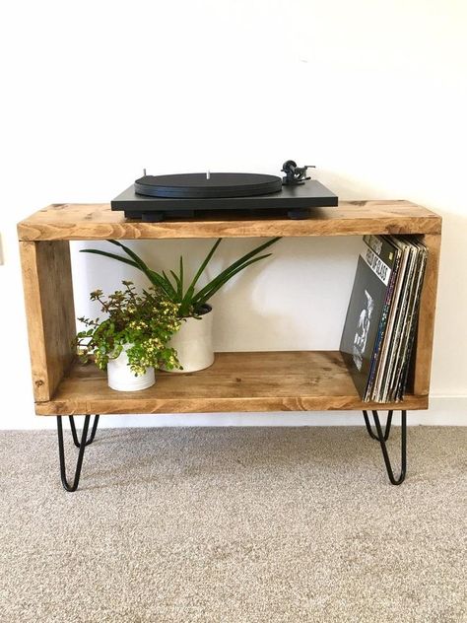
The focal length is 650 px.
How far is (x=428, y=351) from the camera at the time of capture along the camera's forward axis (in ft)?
4.03

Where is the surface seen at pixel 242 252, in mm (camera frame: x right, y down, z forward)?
(22, -136, 1494)

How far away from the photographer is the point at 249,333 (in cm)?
155

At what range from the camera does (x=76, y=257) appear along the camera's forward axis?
1.49 metres

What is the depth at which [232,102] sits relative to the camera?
4.58ft

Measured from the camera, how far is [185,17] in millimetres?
1354

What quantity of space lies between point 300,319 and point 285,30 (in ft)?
2.10

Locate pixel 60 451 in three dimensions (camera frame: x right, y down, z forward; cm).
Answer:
(-36, 29, 134)

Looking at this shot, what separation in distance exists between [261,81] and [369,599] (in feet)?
3.37

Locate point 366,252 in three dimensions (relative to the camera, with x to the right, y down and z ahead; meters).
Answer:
(0.29, -0.13, 1.41)

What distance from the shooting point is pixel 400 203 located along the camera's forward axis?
1.37 m

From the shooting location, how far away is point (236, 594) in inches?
40.6

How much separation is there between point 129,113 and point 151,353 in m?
0.53

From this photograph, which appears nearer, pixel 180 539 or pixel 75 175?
pixel 180 539

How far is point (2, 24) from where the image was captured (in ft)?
4.46

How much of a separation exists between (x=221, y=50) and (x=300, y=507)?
95 centimetres

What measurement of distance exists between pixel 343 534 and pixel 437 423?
0.54 m

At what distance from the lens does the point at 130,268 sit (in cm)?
150

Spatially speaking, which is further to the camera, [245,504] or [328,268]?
[328,268]

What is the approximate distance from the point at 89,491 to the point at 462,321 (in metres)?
0.94

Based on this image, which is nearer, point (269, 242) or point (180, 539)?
point (180, 539)
